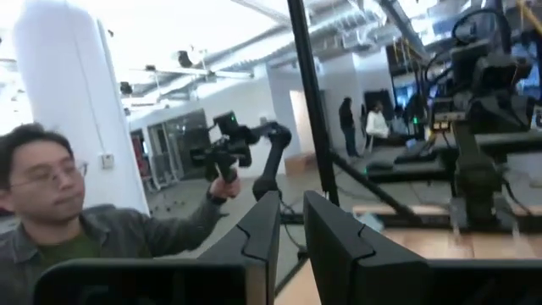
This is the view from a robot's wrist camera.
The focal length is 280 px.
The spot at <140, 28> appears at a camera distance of 3.53 metres.
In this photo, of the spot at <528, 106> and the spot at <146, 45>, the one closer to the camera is the spot at <528, 106>.
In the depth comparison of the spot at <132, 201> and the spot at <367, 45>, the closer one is the spot at <132, 201>.
